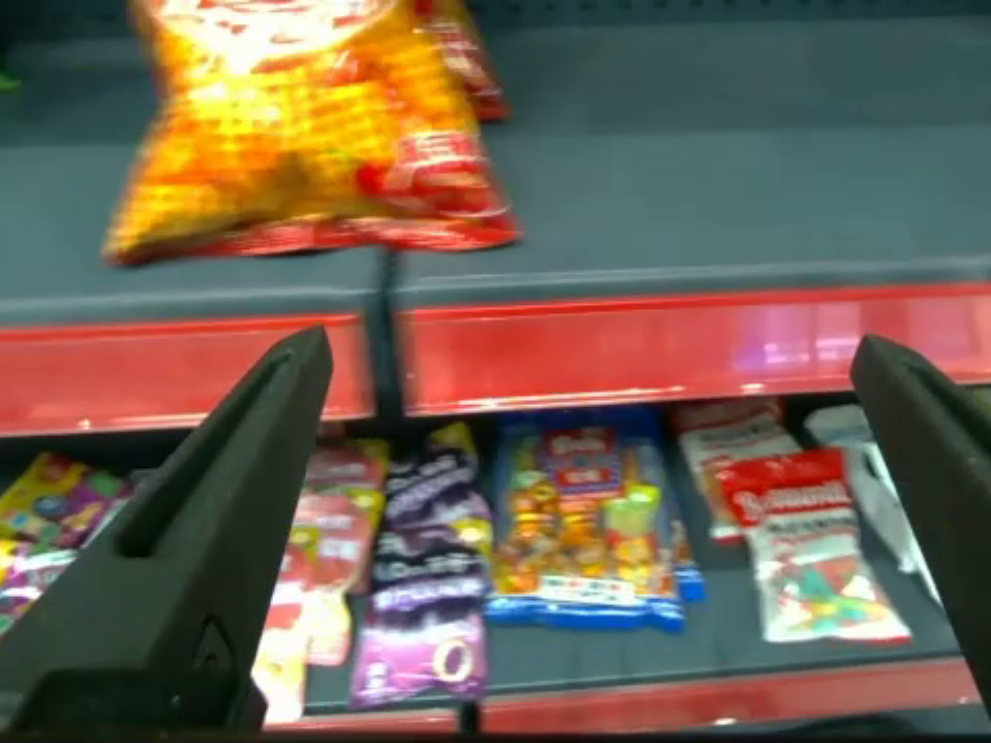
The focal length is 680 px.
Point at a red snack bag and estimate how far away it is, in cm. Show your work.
Pixel: (783, 492)
Opposite edges: (782, 457), (837, 636)
Apparent size = √((837 - 782)² + (636 - 457)²) = 187 px
Real size ≈ 16.4 cm
Distance from the camera = focal length × real size / apparent size = 680 × 16.4 / 187 = 59.6 cm
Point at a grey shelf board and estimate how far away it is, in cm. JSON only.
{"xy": [870, 151], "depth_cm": 32.3}
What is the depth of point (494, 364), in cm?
24.6
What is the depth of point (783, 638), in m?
0.55
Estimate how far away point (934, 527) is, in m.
0.10
